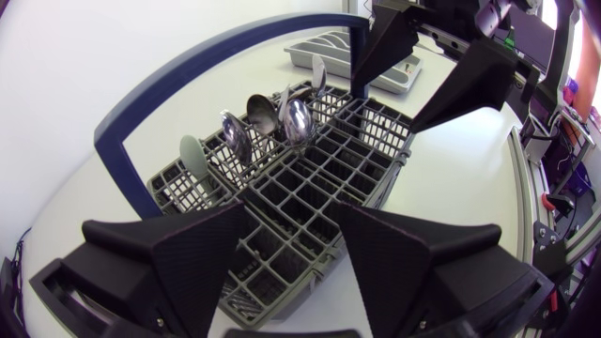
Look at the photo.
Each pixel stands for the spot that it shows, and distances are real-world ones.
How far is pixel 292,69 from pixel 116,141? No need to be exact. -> Approx. 57 centimeters.
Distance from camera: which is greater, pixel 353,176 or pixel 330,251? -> Pixel 353,176.
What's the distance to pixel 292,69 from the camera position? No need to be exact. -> Approx. 58 centimeters.
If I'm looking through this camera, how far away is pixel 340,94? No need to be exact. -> Approx. 22 centimeters.
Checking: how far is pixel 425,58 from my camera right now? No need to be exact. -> Approx. 64 centimeters.
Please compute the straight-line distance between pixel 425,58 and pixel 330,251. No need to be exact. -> Approx. 83 centimeters.
